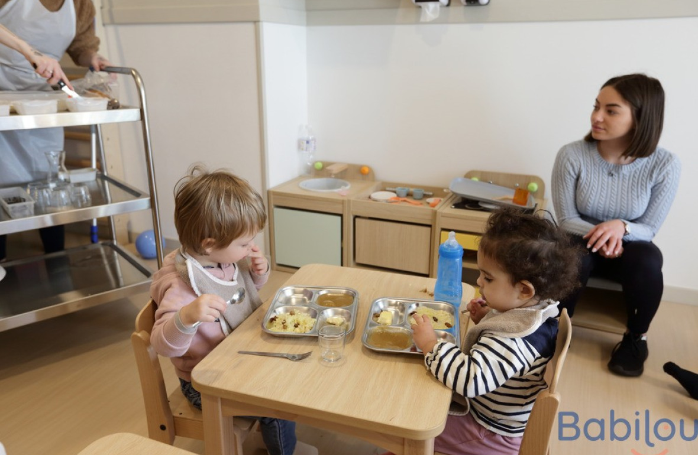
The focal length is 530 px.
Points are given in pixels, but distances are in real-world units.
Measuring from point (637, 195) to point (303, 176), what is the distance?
166 centimetres

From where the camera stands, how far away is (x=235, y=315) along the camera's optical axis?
121 centimetres

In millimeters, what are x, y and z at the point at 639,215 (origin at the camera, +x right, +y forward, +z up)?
(1095, 1996, 46)

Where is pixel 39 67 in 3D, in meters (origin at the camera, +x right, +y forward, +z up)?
(-0.96, 1.64, 0.50)

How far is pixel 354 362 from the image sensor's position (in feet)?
3.30

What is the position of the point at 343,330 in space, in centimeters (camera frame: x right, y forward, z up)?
(-1, 104, -20)

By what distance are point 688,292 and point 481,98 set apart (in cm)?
129

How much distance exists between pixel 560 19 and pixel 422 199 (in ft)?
3.29

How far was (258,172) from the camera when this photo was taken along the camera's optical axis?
2666mm

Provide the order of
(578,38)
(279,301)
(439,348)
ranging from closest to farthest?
1. (439,348)
2. (279,301)
3. (578,38)

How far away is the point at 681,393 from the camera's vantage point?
1.80 meters

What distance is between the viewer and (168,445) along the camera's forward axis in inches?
32.1

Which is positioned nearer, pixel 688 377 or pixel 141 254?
pixel 688 377

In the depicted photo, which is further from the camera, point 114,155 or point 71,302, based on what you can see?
point 114,155

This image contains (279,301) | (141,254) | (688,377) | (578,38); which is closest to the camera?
(279,301)

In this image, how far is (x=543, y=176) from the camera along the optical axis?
2510 millimetres

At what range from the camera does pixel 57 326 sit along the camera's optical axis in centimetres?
219

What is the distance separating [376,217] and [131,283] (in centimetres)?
111

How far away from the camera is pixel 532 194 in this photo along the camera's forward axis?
8.18 ft

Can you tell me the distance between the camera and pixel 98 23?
8.94ft

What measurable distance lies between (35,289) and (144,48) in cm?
133

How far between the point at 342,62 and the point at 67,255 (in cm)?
161

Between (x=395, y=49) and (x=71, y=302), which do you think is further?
(x=395, y=49)
